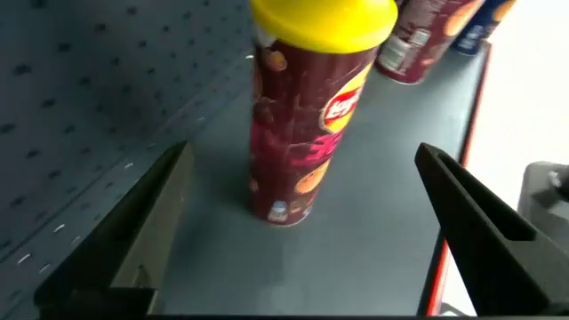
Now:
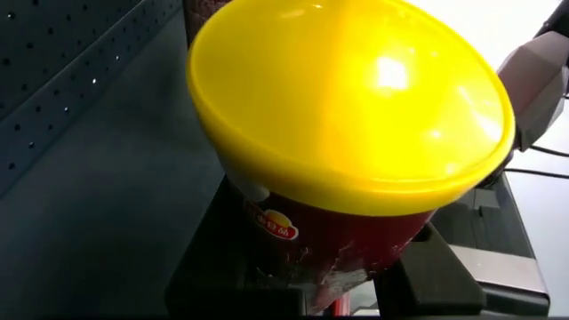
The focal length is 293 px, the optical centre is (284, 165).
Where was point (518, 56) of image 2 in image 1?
out of view
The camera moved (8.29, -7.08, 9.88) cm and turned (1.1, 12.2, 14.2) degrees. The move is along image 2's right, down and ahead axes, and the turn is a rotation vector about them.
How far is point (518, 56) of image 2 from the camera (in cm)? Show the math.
Same point in image 1: out of view, so can't triangulate
Depth by eye ≈ 39.1 cm
